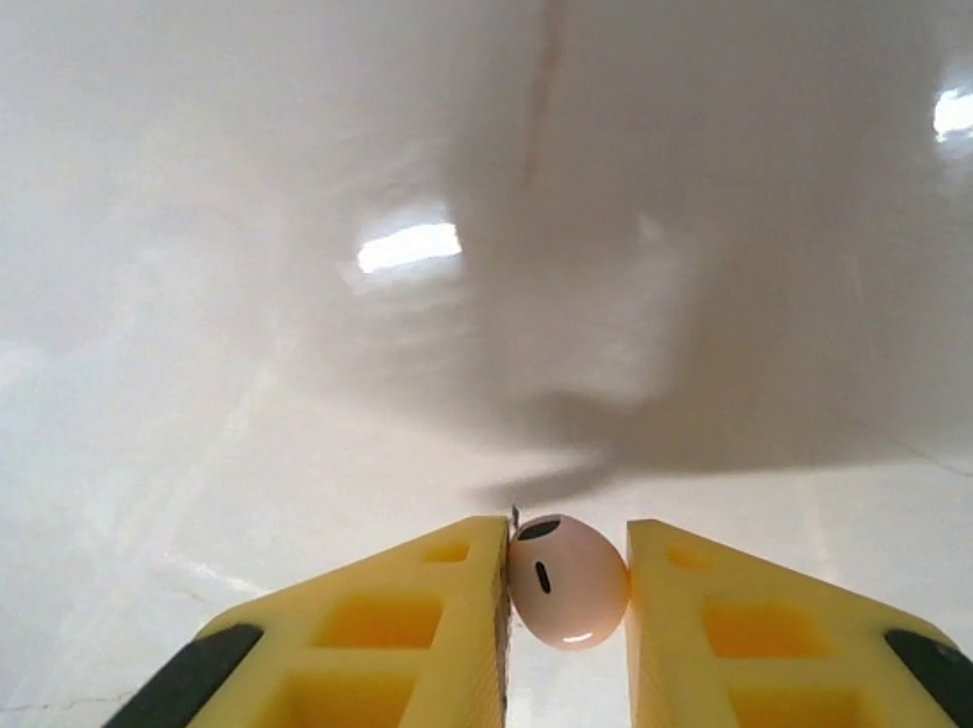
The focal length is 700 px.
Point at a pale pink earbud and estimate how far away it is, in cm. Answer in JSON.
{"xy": [566, 570], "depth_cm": 8.4}
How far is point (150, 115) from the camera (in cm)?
7.3
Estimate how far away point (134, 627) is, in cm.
17.2
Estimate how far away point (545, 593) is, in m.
0.084
